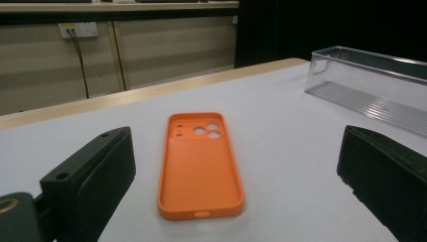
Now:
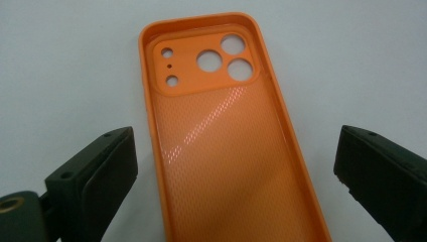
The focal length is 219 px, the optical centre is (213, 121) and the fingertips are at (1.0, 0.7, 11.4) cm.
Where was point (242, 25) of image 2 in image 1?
[217, 118]
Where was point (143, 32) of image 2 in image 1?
[170, 116]
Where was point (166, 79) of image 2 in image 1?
[176, 135]
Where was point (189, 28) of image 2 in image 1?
[192, 118]
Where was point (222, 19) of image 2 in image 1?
[208, 115]
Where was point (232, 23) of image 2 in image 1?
[213, 118]
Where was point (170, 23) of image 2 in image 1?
[183, 114]
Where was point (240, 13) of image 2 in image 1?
[216, 113]
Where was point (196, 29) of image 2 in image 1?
[196, 119]
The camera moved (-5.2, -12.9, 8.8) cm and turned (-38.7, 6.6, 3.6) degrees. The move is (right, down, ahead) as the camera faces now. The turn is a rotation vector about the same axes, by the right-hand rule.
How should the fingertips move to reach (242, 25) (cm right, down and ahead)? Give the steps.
Same point in image 1: (217, 118)
Lens distortion: small
Corrected for the turn = (217, 118) rotated by (38.7, -6.6, -3.6) degrees = (182, -59)
Disparity in y = -59 − 25 = -84 px
Pixels from centre = -59 − 121 = -180 px
Depth = (focal length × move down − pixels from centre × move ahead) ÷ disparity = (219 × (-12.9) − (-180) × 8.8) ÷ (-84) = (-2825.1 − (-1584)) ÷ (-84) = -1241.1 ÷ (-84) = 14.8 cm
Right of the camera = (x − centre x) × depth ÷ focal length = (242 − 213) × 14.8 ÷ 219 = 2.0 cm
Down from the camera = (y − centre y) × depth ÷ focal length = (25 − 121) × 14.8 ÷ 219 = -6.5 cm
From the fingertips = (right, down, depth) − fingertips = (2.0, -6.5, 14.8) − (1.0, 0.7, 11.4) = (1.0, -7.2, 3.4) cm
If I closed now, would that point be between the fingertips? no
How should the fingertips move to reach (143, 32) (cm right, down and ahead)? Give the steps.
Same point in image 1: (170, 116)
Lens distortion: small
Corrected for the turn = (170, 116) rotated by (38.7, -6.6, -3.6) degrees = (118, -61)
Disparity in y = -61 − 32 = -93 px
Pixels from centre = -61 − 121 = -182 px
Depth = (focal length × move down − pixels from centre × move ahead) ÷ disparity = (219 × (-12.9) − (-182) × 8.8) ÷ (-93) = (-2825.1 − (-1601.6)) ÷ (-93) = -1223.5 ÷ (-93) = 13.2 cm
Right of the camera = (x − centre x) × depth ÷ focal length = (143 − 213) × 13.2 ÷ 219 = -4.2 cm
Down from the camera = (y − centre y) × depth ÷ focal length = (32 − 121) × 13.2 ÷ 219 = -5.4 cm
From the fingertips = (right, down, depth) − fingertips = (-4.2, -5.4, 13.2) − (1.0, 0.7, 11.4) = (-5.2, -6.1, 1.8) cm
If I closed now, would that point be between the fingertips? no
